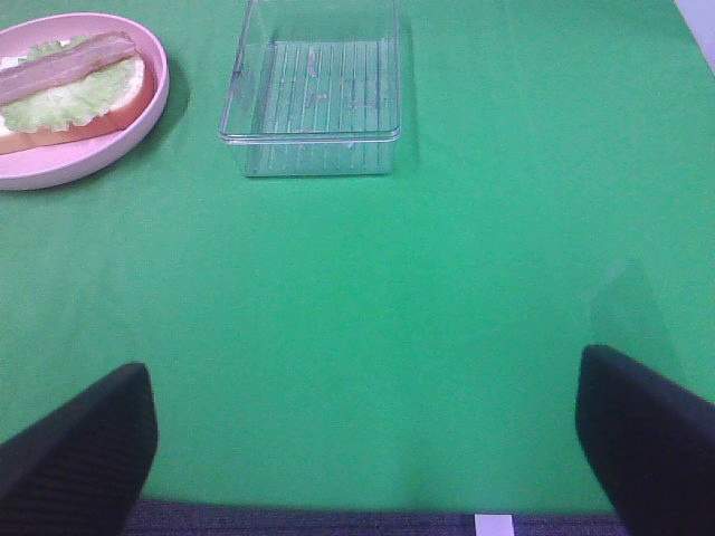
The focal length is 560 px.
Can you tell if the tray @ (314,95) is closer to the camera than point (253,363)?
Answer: No.
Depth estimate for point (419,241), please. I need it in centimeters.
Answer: Around 39.5 centimeters.
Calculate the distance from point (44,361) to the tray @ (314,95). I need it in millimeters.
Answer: Around 291 millimeters.
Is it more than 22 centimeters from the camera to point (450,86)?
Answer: Yes.
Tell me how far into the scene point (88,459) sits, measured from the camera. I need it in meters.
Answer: Around 0.093 meters.
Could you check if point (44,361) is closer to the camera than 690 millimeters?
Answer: Yes.
